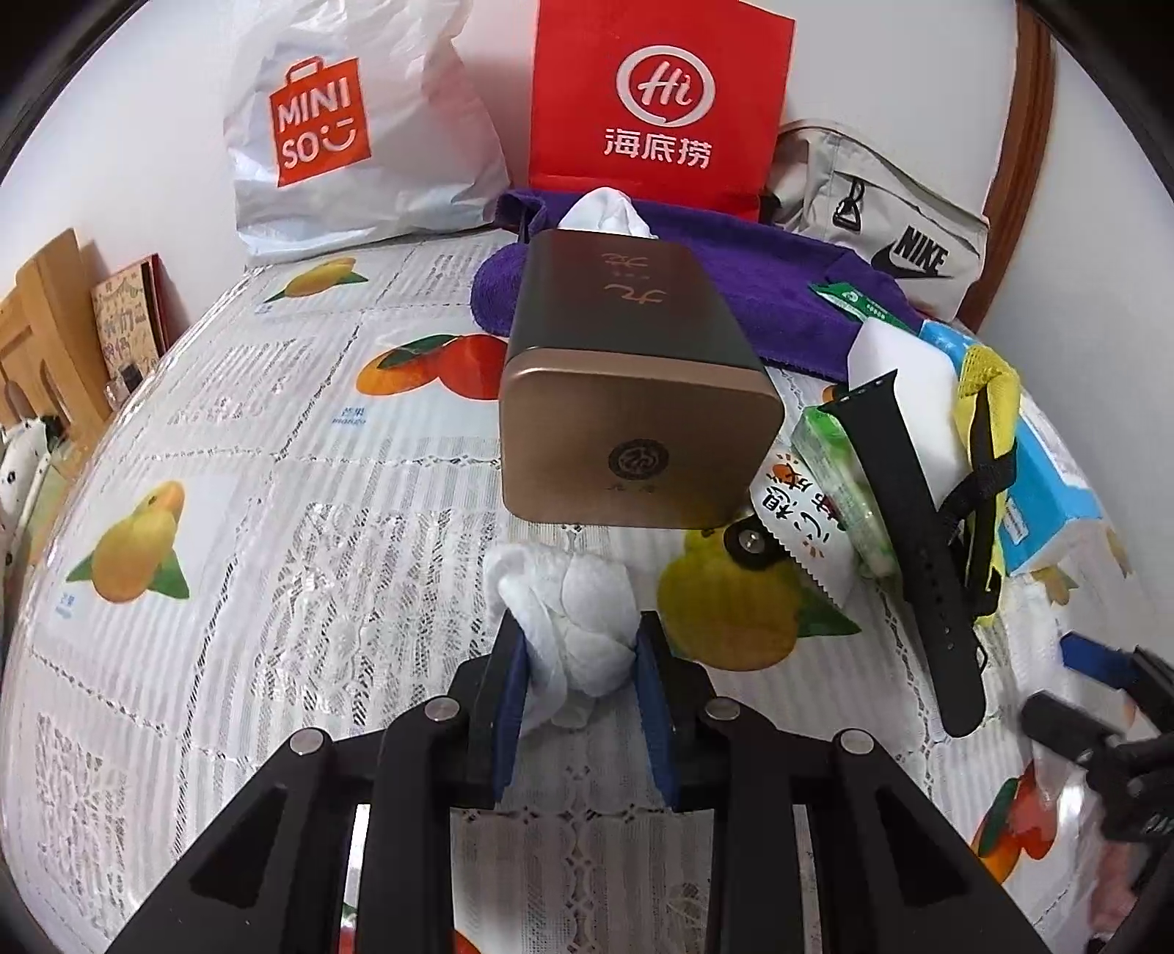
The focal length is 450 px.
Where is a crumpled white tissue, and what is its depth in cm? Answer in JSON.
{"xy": [580, 595], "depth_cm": 11.3}
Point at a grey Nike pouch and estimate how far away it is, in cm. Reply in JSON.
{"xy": [896, 228], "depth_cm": 32.5}
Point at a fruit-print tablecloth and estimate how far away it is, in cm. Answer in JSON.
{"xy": [257, 514], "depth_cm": 14.1}
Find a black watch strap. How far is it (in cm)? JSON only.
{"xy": [910, 514], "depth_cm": 12.2}
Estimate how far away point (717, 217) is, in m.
0.342
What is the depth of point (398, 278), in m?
0.267
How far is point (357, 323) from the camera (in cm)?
22.8
